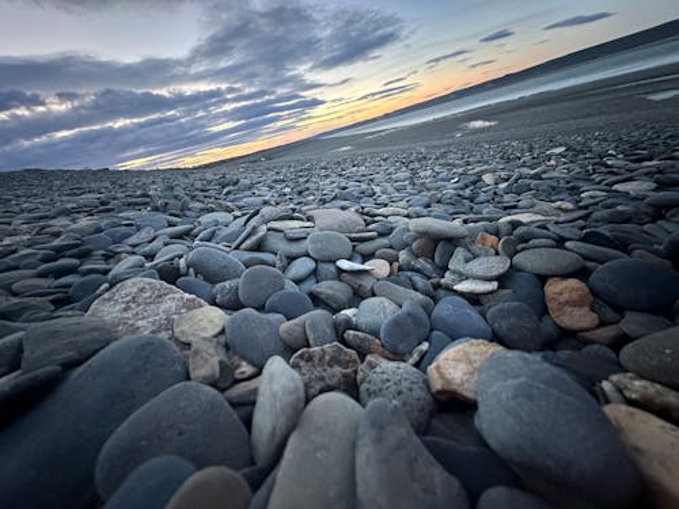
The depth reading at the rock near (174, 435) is 19 cm.
